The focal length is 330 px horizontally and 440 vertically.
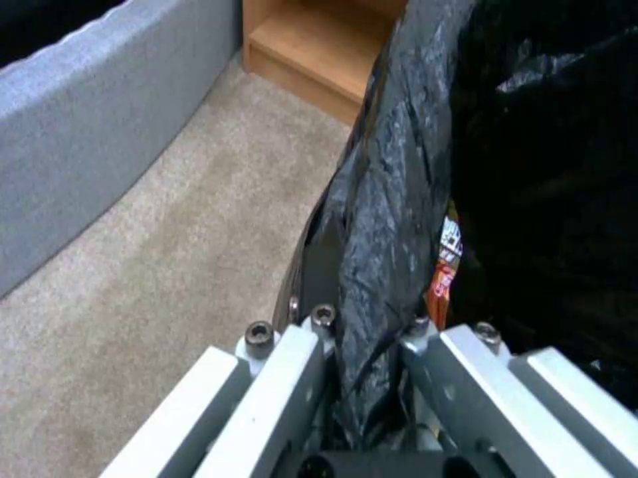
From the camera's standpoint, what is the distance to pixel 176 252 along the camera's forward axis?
49.6 cm

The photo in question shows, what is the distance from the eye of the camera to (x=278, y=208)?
1.861 feet

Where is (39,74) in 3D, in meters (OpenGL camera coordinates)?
(-0.325, 0.142, -0.373)

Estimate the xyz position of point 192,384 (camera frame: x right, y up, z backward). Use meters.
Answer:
(-0.029, -0.026, -0.075)

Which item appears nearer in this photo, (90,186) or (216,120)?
(90,186)

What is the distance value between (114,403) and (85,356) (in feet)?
0.211

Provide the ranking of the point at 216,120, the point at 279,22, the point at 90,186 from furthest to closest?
1. the point at 279,22
2. the point at 216,120
3. the point at 90,186

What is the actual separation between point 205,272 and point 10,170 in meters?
0.239

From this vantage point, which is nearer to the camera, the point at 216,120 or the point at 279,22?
the point at 216,120

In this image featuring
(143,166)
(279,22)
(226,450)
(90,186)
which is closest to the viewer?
(226,450)

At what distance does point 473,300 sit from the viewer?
23.6 cm

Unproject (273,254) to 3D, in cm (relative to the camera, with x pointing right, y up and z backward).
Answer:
(-7.3, -2.1, -52.2)

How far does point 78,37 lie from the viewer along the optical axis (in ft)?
1.337

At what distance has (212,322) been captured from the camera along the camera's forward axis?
0.454 metres

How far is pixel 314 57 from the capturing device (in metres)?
0.686

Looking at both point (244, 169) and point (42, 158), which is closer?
point (42, 158)

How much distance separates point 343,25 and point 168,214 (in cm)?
51.5

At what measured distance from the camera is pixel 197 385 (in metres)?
0.074

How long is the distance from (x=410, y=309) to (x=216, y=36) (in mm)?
670

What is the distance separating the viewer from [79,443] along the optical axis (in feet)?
1.188

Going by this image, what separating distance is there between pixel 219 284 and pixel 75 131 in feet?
0.780

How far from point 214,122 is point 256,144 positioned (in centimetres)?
9.3

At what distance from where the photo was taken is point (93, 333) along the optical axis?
0.420m
